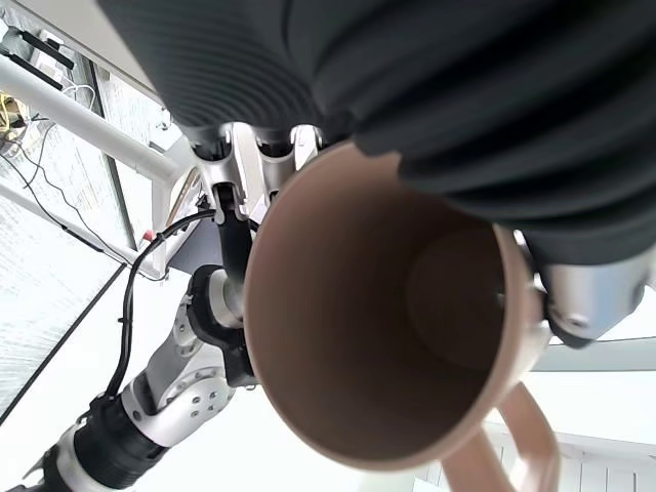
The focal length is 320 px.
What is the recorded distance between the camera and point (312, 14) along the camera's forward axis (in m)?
0.05

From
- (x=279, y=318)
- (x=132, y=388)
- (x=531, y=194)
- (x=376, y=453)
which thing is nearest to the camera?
(x=531, y=194)

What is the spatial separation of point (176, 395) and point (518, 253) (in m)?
0.24

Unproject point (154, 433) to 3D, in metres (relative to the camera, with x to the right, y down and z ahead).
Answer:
(-0.134, 0.126, 0.242)

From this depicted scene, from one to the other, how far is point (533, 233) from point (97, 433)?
1.058 ft

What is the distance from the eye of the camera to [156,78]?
74 mm

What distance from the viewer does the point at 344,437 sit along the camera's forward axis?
8.8 cm

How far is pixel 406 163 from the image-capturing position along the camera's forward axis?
0.06 metres

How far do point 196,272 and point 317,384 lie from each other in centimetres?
15.2

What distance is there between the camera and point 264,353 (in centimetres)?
10.3

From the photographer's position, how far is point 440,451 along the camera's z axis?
6.8cm

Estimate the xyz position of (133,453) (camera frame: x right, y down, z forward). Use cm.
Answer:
(-15.4, 14.6, 24.8)

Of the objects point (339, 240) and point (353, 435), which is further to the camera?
point (339, 240)

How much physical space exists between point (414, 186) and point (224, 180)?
0.315ft

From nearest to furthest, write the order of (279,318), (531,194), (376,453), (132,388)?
(531,194) → (376,453) → (279,318) → (132,388)

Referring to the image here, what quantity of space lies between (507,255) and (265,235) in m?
0.07

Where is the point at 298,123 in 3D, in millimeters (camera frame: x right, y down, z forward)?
(-9, -39, 86)

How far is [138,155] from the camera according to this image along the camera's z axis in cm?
59.0

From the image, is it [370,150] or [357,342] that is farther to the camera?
[357,342]

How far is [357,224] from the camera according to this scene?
0.12m

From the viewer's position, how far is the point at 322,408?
9.8 centimetres

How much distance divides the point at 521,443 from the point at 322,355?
0.07 m

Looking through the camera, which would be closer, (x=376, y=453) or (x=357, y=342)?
(x=376, y=453)
